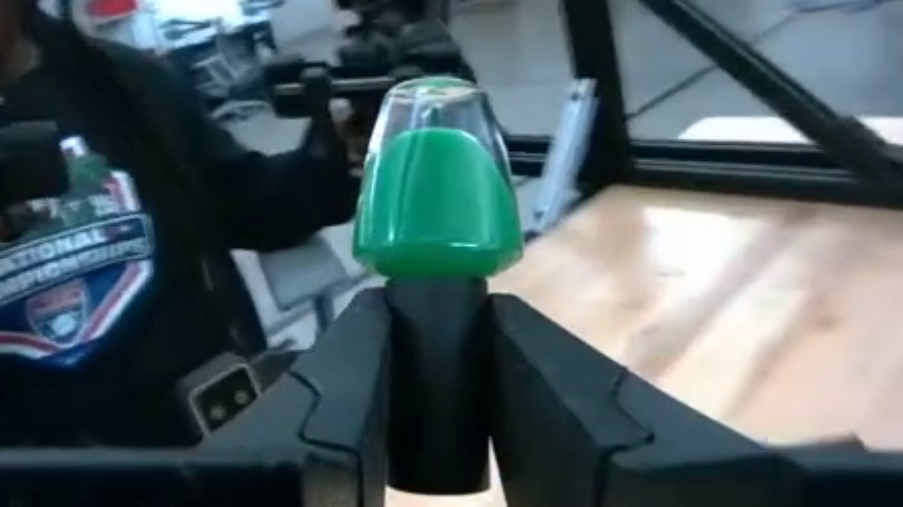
For this image, determine the depth of the green nail polish bottle. Answer in cm. -> 9.5 cm
Does the green nail polish bottle measure less than 1 cm from side to side? -> no
